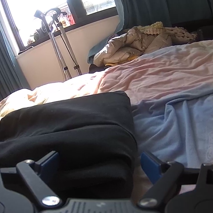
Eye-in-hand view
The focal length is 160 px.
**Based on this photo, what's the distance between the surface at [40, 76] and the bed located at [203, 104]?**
approx 178.6 centimeters

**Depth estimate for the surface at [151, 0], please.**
Around 136.1 centimeters.

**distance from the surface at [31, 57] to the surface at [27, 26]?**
That's roughly 45.9 centimeters.

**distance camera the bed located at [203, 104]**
Approximately 26.1 centimeters.

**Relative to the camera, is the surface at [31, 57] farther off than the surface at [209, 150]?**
Yes

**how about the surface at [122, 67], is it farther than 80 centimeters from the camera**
No

